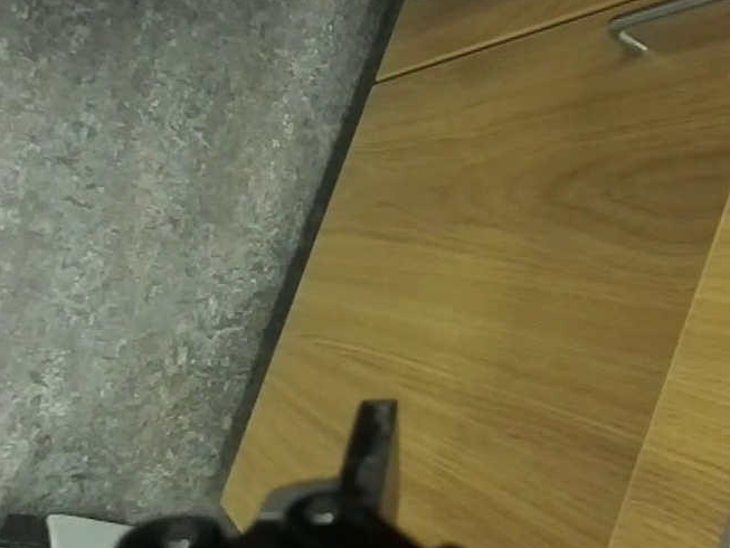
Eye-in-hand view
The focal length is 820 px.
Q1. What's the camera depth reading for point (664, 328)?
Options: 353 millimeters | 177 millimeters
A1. 353 millimeters

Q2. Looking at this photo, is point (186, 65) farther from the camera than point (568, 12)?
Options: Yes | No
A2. Yes

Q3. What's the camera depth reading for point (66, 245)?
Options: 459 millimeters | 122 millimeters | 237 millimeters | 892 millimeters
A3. 892 millimeters

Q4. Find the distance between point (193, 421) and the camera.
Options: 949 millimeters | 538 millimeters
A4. 949 millimeters

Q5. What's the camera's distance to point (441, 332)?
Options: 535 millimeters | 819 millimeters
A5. 535 millimeters

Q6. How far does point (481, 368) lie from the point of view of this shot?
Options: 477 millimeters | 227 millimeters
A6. 477 millimeters

